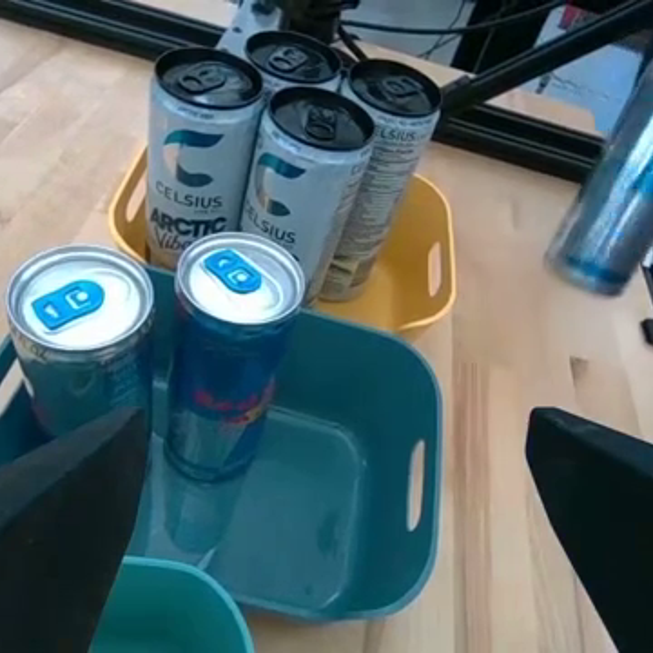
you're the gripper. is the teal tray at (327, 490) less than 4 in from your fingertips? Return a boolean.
False
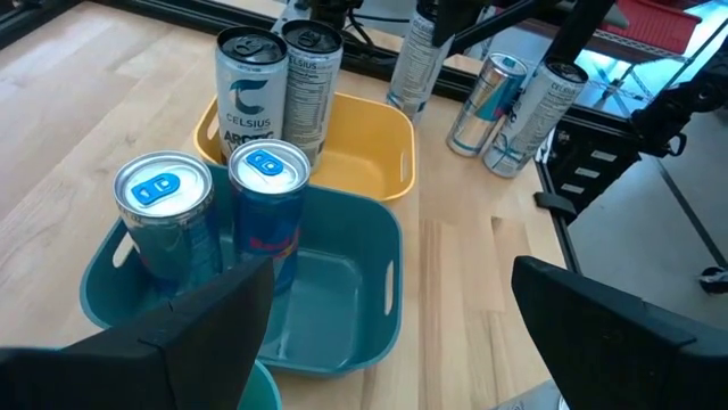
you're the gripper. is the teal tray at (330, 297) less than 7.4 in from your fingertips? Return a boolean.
False
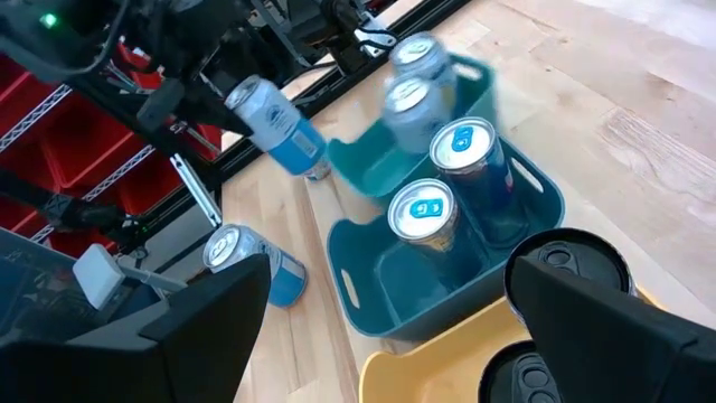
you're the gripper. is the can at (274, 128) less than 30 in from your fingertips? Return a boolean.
True
